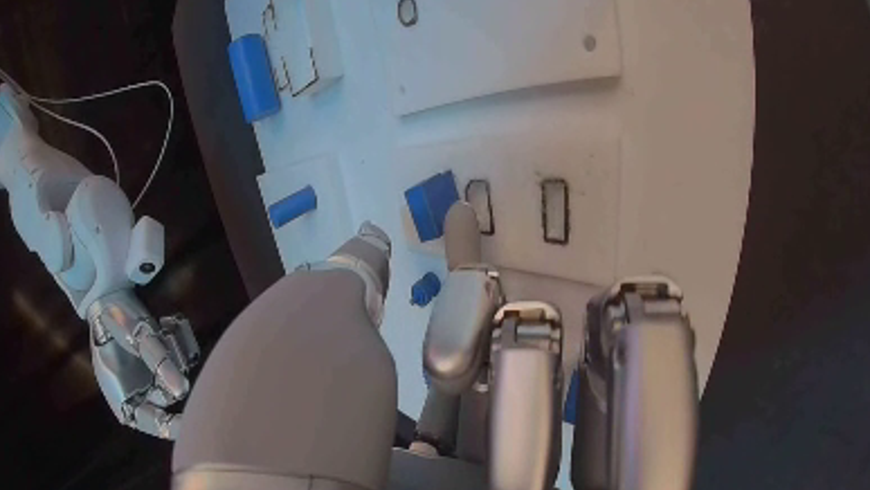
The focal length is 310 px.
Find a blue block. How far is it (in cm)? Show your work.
Location: (430, 198)
Endpoints: (411, 214), (456, 199)
Apparent size = sqrt((456 - 411)^2 + (214 - 199)^2) = 47 px
Actual size: about 2.3 cm
Distance from the camera = focal length * actual size / apparent size = 310 * 2.3 / 47 = 15.2 cm
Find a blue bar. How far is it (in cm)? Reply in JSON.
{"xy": [300, 203], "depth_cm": 22.7}
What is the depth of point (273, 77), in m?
0.23
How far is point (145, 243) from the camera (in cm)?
27.1
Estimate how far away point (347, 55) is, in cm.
17.2
